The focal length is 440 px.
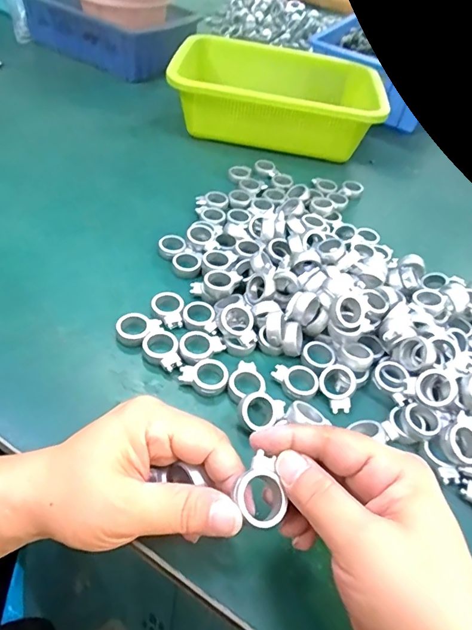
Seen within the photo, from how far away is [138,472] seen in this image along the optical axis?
0.680 ft

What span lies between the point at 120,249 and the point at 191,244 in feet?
0.218

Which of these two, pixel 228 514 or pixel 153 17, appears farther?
pixel 153 17

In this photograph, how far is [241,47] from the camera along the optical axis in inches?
23.77

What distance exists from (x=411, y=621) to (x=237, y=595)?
0.349ft

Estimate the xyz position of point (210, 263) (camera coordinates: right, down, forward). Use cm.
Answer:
(-2.3, -4.5, 38.4)

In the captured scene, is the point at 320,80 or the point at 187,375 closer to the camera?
the point at 187,375

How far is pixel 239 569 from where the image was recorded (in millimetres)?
242

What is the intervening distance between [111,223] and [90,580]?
47.9cm

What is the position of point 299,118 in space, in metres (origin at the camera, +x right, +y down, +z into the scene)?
(0.075, -0.232, 0.516)

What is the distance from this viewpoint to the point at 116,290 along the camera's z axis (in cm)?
37.0

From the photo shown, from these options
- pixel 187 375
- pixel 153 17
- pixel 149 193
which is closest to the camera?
pixel 187 375

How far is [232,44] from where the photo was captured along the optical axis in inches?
23.51

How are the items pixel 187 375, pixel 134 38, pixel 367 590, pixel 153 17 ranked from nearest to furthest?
pixel 367 590 → pixel 187 375 → pixel 134 38 → pixel 153 17

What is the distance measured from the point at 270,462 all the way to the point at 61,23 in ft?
2.405

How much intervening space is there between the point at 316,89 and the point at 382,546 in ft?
2.118

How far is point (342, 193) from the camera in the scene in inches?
20.09

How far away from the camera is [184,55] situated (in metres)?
0.550

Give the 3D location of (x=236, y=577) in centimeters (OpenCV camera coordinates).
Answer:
(0.0, 14.3, 24.0)

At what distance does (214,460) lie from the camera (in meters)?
0.212

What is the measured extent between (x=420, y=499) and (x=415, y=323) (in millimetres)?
190

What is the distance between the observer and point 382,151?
2.023 ft

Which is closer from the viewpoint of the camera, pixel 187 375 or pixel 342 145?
pixel 187 375
